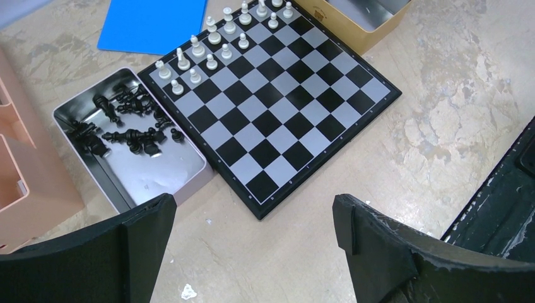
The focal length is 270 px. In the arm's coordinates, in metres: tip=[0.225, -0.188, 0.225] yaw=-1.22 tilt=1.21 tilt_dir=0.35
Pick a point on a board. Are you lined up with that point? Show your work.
Board: pixel (276, 110)
Going straight down, the gripper lands at: (263, 236)
Offset right in the picture ≈ 0.016 m
Offset up in the picture ≈ 0.170 m
Picture right, in the arm's axes = (cos(yaw), sin(yaw)) = (cos(-1.22), sin(-1.22)) = (0.344, -0.939)
Picture up, in the arm's axes = (-sin(yaw), cos(yaw)) = (0.939, 0.344)
Move = offset right × picture right + offset up × picture up = 0.016 × (0.344, -0.939) + 0.170 × (0.939, 0.344) = (0.165, 0.043) m
Target = tip + move = (0.225, -0.188) + (0.165, 0.043) = (0.390, -0.145) m
Distance to move = √(0.165² + 0.043²) = 0.171 m
Lined up (within 0.02 m)? 0.171 ≥ 0.02, so no
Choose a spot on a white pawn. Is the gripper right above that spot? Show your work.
White pawn: pixel (177, 89)
Going straight down, the gripper lands at: (263, 236)
Offset right in the picture ≈ -0.126 m
Offset up in the picture ≈ 0.198 m
Picture right, in the arm's axes = (cos(yaw), sin(yaw)) = (cos(-1.22), sin(-1.22)) = (0.344, -0.939)
Picture up, in the arm's axes = (-sin(yaw), cos(yaw)) = (0.939, 0.344)
Move = offset right × picture right + offset up × picture up = -0.126 × (0.344, -0.939) + 0.198 × (0.939, 0.344) = (0.143, 0.186) m
Target = tip + move = (0.225, -0.188) + (0.143, 0.186) = (0.368, -0.002) m
Distance to move = √(0.143² + 0.186²) = 0.235 m
Lined up (within 0.02 m)? 0.235 ≥ 0.02, so no
